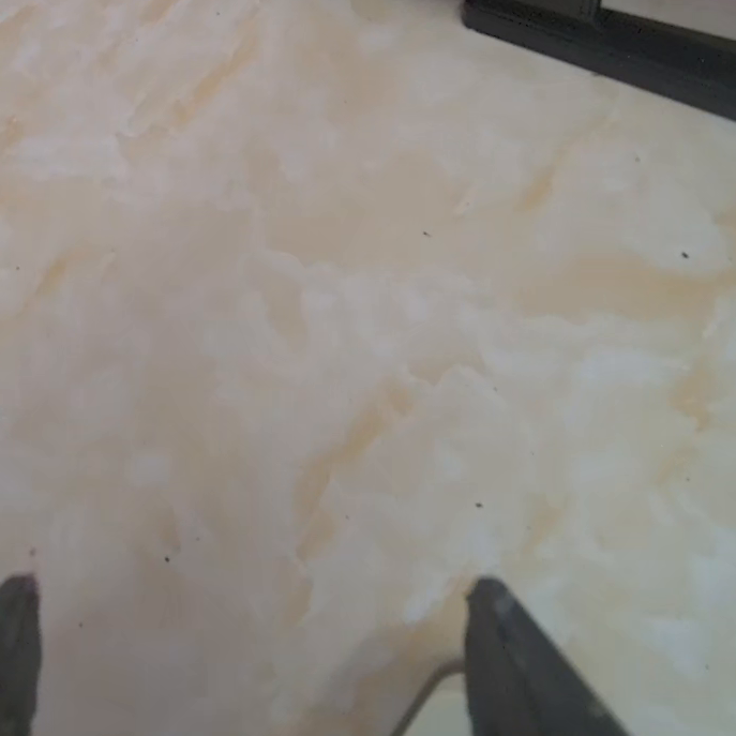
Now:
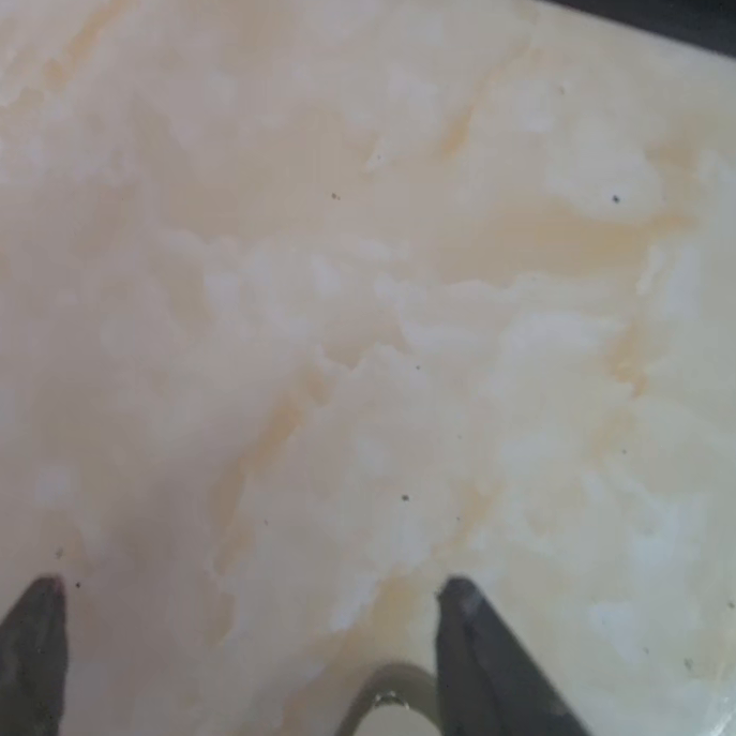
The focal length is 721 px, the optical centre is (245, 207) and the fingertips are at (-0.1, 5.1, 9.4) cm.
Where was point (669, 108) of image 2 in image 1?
out of view
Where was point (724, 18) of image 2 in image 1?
out of view
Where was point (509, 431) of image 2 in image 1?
[579, 452]
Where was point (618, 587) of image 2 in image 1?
[679, 604]
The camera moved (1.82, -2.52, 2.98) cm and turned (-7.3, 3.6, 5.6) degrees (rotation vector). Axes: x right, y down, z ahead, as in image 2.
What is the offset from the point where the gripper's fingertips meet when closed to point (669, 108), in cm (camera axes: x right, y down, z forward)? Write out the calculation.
Same point in image 1: out of view, so can't triangulate
Depth by eye ~ 19.9 cm
Right of the camera = (x - centre x) * depth / focal length = (669 - 245) * 19.9 / 721 = 11.7 cm
Down from the camera = (y - centre y) * depth / focal length = (108 - 207) * 19.9 / 721 = -2.7 cm
Offset = (right, down, depth) - fingertips = (11.7, -2.7, 19.9) - (-0.1, 5.1, 9.4) = (11.8, -7.8, 10.5) cm
Would the fingertips close on that exact spot? no
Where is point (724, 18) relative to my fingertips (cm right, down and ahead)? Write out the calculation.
Same point in image 1: out of view, so can't triangulate
Depth by eye ~ 19.2 cm
Right of the camera ~ 12.8 cm
Down from the camera ~ -4.7 cm
Offset = (right, down, depth) - fingertips = (12.8, -4.7, 19.2) - (-0.1, 5.1, 9.4) = (12.9, -9.8, 9.8) cm
Would the fingertips close on that exact spot? no
